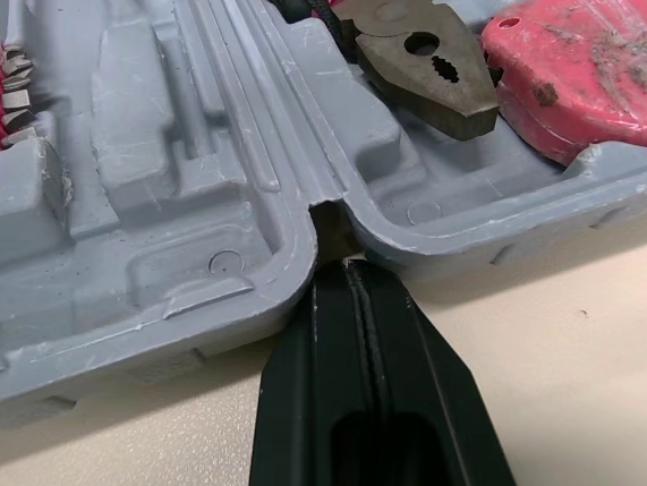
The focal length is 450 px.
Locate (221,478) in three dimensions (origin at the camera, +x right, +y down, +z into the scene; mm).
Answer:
(-19, 44, 83)

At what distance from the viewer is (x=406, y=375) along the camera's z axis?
0.062 m

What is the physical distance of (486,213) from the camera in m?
0.083

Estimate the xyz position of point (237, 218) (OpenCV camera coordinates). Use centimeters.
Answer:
(-2.1, -0.6, 10.7)

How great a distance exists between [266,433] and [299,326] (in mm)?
20

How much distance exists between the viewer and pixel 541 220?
0.081 meters

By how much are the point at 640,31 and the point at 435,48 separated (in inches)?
2.03

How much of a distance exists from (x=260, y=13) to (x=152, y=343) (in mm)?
100

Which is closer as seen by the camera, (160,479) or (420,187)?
(160,479)

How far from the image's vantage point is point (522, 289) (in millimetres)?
100

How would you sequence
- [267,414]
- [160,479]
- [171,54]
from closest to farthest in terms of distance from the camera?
[267,414], [160,479], [171,54]

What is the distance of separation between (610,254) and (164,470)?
107 millimetres

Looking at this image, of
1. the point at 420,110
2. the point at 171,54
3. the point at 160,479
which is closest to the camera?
the point at 160,479

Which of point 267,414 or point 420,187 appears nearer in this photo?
point 267,414

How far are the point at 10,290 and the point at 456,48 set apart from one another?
0.119 metres

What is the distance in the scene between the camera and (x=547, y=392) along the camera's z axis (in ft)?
0.297

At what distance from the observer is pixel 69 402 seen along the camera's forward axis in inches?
3.06

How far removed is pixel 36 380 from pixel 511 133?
116 mm

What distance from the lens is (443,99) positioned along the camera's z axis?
0.327 feet

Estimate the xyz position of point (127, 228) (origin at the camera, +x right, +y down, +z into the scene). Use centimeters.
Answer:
(-4.7, -0.4, 10.5)

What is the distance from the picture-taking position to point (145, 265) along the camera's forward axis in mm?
101

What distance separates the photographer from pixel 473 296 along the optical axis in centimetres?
9.9

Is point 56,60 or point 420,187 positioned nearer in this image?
point 420,187
